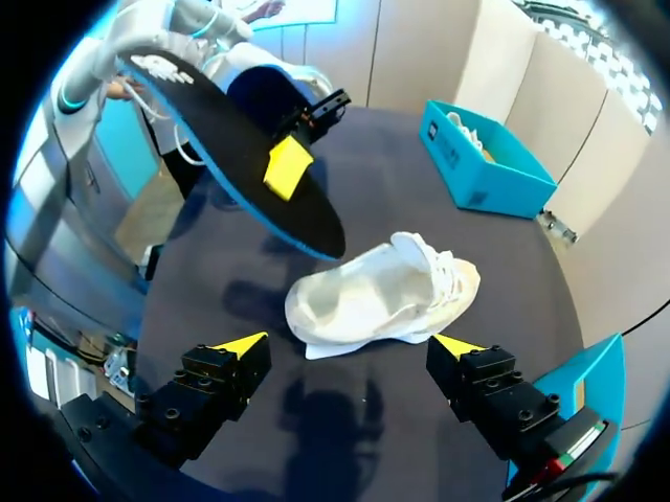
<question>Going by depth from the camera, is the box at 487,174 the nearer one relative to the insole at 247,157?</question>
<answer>no</answer>
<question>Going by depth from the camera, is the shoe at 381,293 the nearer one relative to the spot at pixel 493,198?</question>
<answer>yes</answer>
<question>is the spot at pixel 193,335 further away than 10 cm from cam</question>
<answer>yes</answer>
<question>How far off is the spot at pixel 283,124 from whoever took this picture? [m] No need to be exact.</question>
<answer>Depth: 0.17 m.</answer>
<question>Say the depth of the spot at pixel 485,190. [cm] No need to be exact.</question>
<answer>Roughly 40 cm.</answer>
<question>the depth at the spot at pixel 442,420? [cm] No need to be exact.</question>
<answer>About 23 cm.</answer>
